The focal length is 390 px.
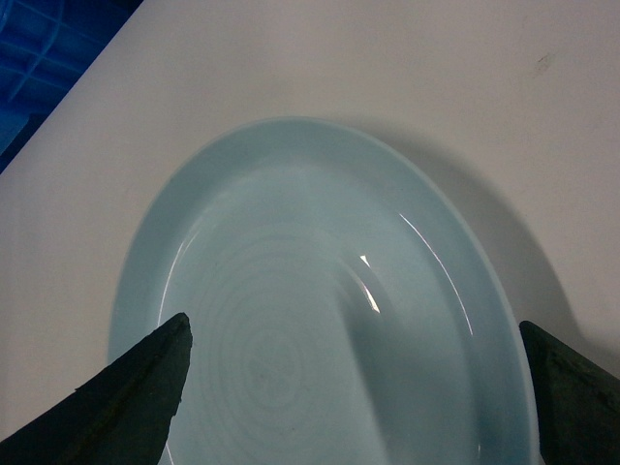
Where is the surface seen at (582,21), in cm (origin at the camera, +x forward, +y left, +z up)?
(10.7, -7.3, 6.1)

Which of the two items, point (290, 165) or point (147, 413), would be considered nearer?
point (147, 413)

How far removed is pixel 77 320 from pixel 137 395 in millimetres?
222

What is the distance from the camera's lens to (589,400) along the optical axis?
0.246 feet

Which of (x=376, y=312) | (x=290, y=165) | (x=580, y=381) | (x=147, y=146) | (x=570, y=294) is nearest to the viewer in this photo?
(x=580, y=381)

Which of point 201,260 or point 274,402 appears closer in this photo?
point 274,402

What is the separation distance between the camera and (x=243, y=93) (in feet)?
0.599

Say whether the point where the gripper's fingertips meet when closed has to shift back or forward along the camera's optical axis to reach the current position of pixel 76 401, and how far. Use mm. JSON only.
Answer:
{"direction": "back", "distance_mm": 32}

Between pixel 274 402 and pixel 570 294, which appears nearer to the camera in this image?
pixel 570 294

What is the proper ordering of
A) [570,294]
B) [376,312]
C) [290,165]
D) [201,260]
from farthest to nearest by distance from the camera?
[201,260] → [290,165] → [376,312] → [570,294]

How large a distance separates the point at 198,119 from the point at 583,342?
0.188 meters

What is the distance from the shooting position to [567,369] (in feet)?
0.263

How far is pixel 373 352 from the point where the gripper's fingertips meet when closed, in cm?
3.0

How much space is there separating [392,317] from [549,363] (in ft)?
0.157

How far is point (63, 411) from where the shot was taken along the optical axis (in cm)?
6.7

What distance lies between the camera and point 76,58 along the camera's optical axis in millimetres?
299

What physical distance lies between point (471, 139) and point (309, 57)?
0.081 meters

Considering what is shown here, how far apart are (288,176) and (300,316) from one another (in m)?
0.055

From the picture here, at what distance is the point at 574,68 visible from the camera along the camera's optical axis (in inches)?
4.17

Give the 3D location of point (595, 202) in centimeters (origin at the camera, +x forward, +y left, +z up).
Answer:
(10.0, -7.2, 1.0)

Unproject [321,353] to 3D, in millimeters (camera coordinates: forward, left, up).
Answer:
(138, -1, -39)

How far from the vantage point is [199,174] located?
0.556 feet

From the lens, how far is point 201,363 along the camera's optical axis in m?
0.174

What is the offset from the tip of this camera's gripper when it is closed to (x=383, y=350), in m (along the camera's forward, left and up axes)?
(0.023, -0.012, -0.012)

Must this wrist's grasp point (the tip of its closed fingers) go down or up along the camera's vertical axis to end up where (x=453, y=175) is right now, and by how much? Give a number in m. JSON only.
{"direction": "up", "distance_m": 0.044}

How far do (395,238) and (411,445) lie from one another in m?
0.063

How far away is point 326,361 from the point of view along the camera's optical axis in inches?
5.35
